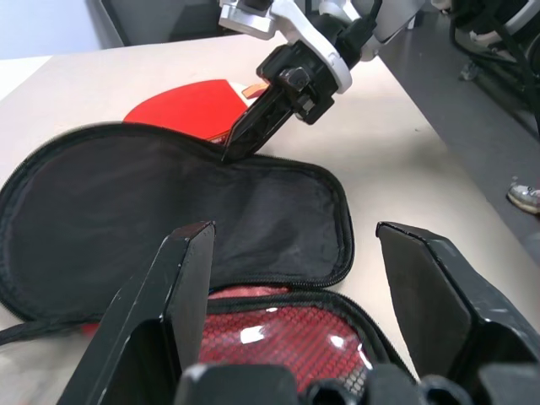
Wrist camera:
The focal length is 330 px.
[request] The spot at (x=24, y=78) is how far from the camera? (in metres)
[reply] 0.590 metres.
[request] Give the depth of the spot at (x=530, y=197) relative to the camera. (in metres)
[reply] 1.060 metres.
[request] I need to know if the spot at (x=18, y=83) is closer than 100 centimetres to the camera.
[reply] Yep.
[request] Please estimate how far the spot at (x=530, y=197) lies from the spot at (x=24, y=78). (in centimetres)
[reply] 138.5 centimetres.
